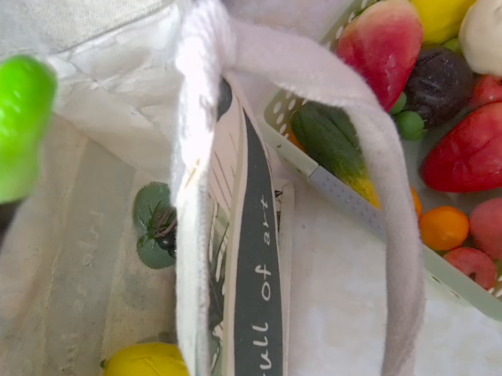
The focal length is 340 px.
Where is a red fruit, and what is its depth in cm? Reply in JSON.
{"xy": [492, 150], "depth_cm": 23.4}
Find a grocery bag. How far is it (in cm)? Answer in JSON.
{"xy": [134, 125], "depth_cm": 20.8}
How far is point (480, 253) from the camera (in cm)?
24.2
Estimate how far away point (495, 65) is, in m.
0.237
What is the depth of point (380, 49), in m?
0.233
